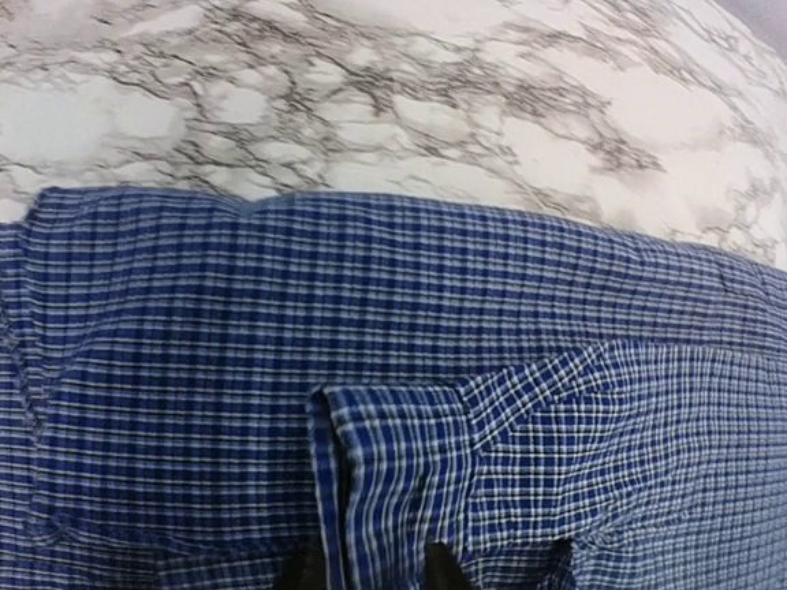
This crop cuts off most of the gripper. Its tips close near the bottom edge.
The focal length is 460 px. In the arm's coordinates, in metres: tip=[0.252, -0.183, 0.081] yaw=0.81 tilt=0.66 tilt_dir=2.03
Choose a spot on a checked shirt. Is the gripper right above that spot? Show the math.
Checked shirt: at (332, 331)
Where the gripper would land: (337, 519)
Offset right in the picture ≈ 0.000 m
Offset up in the picture ≈ 0.062 m
Picture right, in the arm's axes = (cos(yaw), sin(yaw)) = (cos(0.81), sin(0.81)) = (0.689, 0.724)
Picture up, in the arm's axes = (-sin(yaw), cos(yaw)) = (-0.724, 0.689)
Move = offset right · picture right + offset up · picture up = 0.000 · (0.689, 0.724) + 0.062 · (-0.724, 0.689) = (-0.045, 0.043) m
Target = tip + move = (0.252, -0.183) + (-0.045, 0.043) = (0.207, -0.140) m
Length of the move = √((-0.045)² + 0.043²) = 0.062 m
Lined up (within 0.02 m)? 0.062 ≥ 0.02, so no
